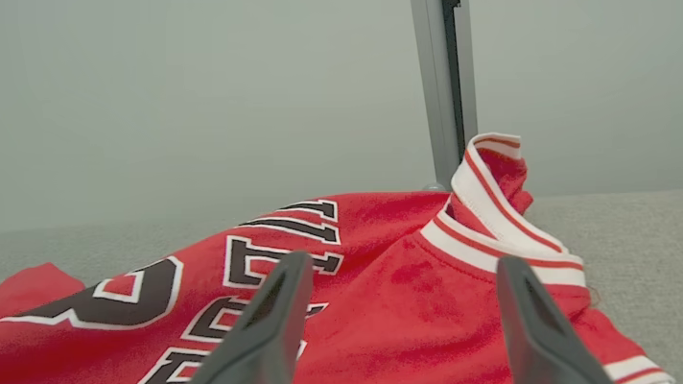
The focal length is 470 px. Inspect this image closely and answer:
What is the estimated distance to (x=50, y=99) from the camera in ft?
2.64

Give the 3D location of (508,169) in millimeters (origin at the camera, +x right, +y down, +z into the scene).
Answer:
(102, -14, 280)

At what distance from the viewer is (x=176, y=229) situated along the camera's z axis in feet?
1.41

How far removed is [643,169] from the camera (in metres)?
0.55

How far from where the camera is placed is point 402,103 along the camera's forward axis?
622 millimetres

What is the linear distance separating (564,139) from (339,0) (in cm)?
32.5

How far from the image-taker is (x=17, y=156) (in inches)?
35.02

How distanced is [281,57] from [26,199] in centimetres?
60.8

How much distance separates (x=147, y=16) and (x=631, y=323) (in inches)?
26.99

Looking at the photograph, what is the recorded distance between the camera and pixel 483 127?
600mm

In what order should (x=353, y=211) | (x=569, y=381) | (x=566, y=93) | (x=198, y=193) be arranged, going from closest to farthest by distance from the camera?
(x=569, y=381), (x=353, y=211), (x=566, y=93), (x=198, y=193)

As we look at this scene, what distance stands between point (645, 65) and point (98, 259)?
58.4 cm

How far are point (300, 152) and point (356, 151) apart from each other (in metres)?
0.09

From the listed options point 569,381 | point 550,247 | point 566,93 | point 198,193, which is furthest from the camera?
point 198,193

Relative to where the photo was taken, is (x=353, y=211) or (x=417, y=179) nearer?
(x=353, y=211)

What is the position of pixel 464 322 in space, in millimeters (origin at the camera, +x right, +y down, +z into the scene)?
(53, 57, 196)

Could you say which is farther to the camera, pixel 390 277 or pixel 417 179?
pixel 417 179

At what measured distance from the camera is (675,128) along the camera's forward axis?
52.1 centimetres

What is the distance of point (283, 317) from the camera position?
8.7cm

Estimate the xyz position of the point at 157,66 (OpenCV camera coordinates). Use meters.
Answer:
(-0.253, -0.172, 0.714)

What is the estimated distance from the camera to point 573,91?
0.55m

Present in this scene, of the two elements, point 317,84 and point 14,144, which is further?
point 14,144

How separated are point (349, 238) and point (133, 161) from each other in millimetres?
647
